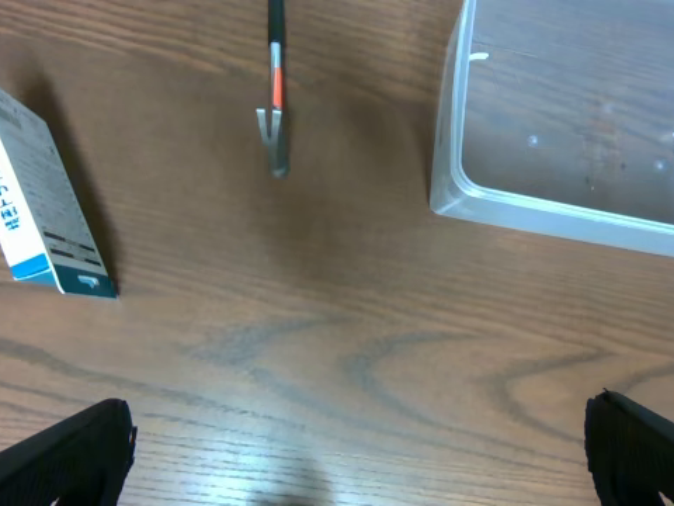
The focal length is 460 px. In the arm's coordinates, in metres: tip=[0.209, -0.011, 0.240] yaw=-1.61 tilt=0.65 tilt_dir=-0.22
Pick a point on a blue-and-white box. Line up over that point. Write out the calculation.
Blue-and-white box: at (47, 243)
Where the gripper would land: (313, 361)
Offset right in the picture ≈ -0.159 m
Offset up in the picture ≈ 0.068 m
Picture right, in the arm's axes = (cos(yaw), sin(yaw)) = (cos(-1.61), sin(-1.61)) = (-0.039, -0.999)
Picture up, in the arm's axes = (-sin(yaw), cos(yaw)) = (0.999, -0.039)
Move = offset right · picture right + offset up · picture up = -0.159 · (-0.039, -0.999) + 0.068 · (0.999, -0.039) = (0.074, 0.156) m
New position = tip + move = (0.209, -0.011) + (0.074, 0.156) = (0.283, 0.145) m
Length of the move = √(0.074² + 0.156²) = 0.173 m
Already lined up (within 0.02 m)? 0.173 ≥ 0.02, so no
